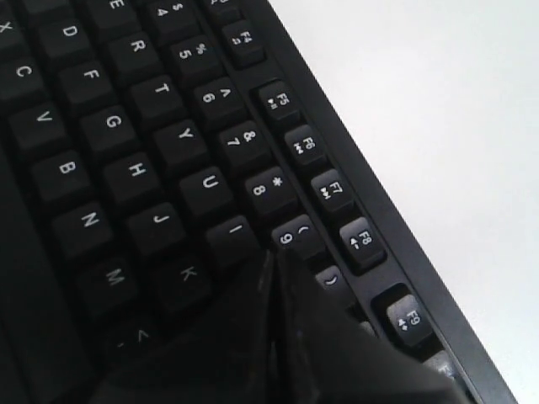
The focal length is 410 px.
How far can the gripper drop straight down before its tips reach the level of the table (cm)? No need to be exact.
3
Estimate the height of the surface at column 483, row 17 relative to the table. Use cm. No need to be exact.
0
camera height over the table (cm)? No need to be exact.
16
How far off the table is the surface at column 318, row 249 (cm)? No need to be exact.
3
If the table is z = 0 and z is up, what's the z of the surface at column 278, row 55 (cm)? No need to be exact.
2
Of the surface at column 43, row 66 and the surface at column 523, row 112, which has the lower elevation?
surface at column 523, row 112
